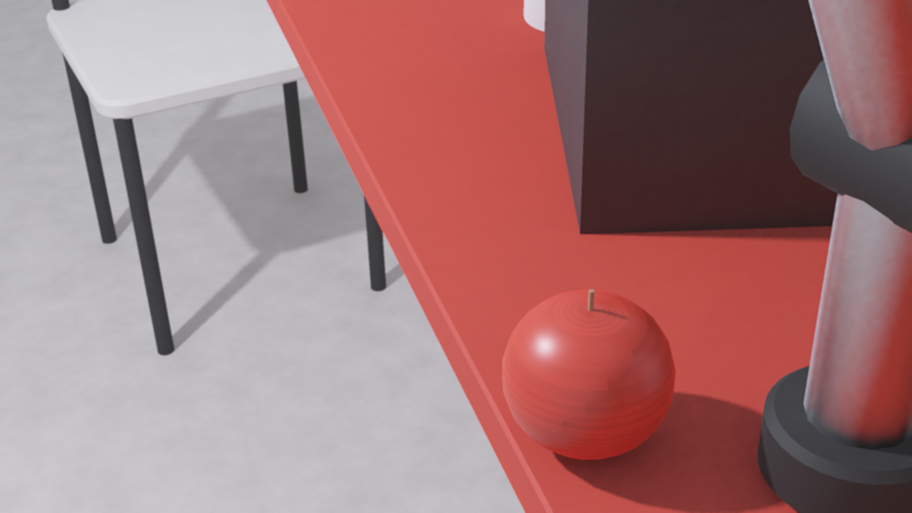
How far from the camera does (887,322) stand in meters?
0.505

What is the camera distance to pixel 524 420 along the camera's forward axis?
1.864ft

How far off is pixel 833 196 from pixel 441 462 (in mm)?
1193

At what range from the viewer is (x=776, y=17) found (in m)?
0.678

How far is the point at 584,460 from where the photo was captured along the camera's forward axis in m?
0.590

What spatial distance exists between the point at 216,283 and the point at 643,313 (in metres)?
1.759

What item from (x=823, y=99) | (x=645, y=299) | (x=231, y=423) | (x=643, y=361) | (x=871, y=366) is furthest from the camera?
(x=231, y=423)

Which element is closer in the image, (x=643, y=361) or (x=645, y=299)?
(x=643, y=361)

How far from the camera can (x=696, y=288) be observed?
702mm

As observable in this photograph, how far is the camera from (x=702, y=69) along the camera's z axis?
0.694 meters

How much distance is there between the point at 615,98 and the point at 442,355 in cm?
139.5

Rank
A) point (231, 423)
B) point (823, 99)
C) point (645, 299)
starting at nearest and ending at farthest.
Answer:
point (823, 99), point (645, 299), point (231, 423)

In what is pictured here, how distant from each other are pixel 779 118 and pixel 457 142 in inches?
8.88

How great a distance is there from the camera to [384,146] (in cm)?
84.6

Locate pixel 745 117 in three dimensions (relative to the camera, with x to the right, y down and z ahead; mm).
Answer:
(161, -77, 711)

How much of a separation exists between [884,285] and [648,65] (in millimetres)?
235

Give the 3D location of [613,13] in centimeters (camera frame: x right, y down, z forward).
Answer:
(8.3, -12.8, 67.5)

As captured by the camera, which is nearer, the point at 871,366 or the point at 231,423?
the point at 871,366

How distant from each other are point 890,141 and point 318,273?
186.3 centimetres

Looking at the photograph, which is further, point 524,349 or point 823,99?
point 524,349

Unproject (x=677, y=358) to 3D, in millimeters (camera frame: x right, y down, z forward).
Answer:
(113, 52, 652)

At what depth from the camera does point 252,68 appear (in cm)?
191.6

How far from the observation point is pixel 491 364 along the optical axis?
0.651m
